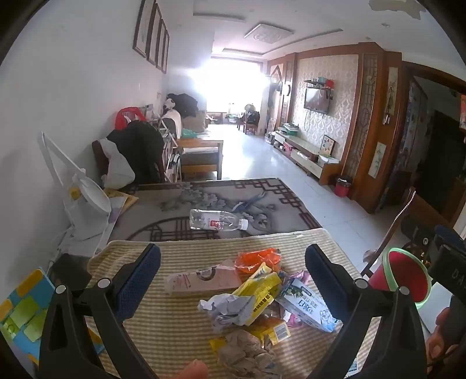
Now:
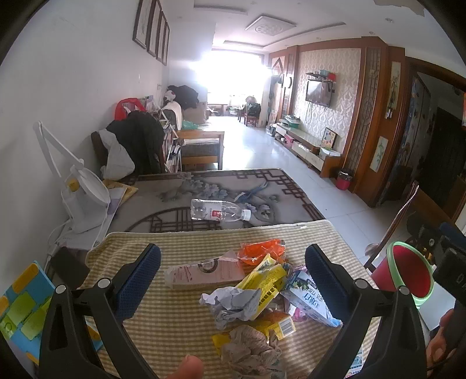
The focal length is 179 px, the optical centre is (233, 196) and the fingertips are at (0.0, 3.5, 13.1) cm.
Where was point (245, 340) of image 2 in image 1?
[240, 344]
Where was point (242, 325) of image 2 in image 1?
[237, 330]
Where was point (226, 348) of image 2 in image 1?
[222, 351]
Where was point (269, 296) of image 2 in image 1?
[265, 302]
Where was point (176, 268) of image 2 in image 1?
[176, 275]
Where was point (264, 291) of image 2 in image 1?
[259, 298]
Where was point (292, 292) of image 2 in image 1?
[286, 299]
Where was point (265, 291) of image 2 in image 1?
[260, 298]
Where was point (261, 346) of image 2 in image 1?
[256, 349]
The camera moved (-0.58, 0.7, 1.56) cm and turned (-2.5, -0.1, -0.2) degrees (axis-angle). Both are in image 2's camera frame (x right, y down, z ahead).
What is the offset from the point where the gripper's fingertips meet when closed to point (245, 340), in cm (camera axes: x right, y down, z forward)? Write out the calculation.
Same point in image 1: (240, 344)
Lens distortion: too large to triangulate
Depth ≈ 18.0 cm
Right of the camera ≈ 1.6 cm
Down from the camera ≈ 19.1 cm
From the fingertips = (right, down, depth) - fingertips = (1.6, 19.1, 18.0) - (0.0, 3.5, 13.1) = (1.6, 15.6, 4.9) cm
Between the fingers? no
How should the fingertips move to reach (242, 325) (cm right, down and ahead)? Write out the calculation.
Same point in image 1: (237, 330)
Lens distortion: too large to triangulate
Depth ≈ 21.0 cm
Right of the camera ≈ 1.3 cm
Down from the camera ≈ 18.7 cm
From the fingertips = (right, down, depth) - fingertips = (1.3, 18.7, 21.0) - (0.0, 3.5, 13.1) = (1.3, 15.2, 7.9) cm
Between the fingers? no
